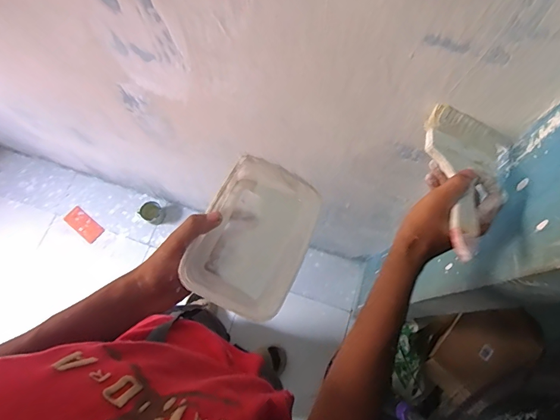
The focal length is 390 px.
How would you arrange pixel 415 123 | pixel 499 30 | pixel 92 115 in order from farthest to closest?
pixel 92 115, pixel 415 123, pixel 499 30

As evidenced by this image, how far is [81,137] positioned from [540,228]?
1.271 meters

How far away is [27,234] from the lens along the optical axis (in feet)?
5.184

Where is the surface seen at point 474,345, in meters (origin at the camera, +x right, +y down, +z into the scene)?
(0.601, 0.415, 1.200)

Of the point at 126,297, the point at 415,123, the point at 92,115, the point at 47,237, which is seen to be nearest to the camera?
the point at 126,297

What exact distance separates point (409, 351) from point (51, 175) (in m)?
1.490

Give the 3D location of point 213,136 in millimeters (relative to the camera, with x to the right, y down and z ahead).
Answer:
(-141, -159, 839)

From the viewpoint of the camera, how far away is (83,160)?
58.38 inches

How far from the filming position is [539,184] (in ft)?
1.298

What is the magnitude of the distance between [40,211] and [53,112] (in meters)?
0.622

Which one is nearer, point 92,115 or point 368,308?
point 368,308

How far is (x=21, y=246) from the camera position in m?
1.579

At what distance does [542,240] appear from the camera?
0.365 metres

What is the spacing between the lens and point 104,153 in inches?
51.67

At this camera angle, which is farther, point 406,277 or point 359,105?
point 359,105

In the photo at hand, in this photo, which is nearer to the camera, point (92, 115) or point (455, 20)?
point (455, 20)

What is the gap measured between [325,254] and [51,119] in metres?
0.996

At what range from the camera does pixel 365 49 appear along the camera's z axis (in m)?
0.427

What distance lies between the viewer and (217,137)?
83.7cm

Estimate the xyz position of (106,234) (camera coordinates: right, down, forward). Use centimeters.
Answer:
(-65.9, 9.1, 153.5)

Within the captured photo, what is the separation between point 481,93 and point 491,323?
3.236ft

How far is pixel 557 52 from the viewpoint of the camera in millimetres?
336

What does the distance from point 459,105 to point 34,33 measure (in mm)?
859
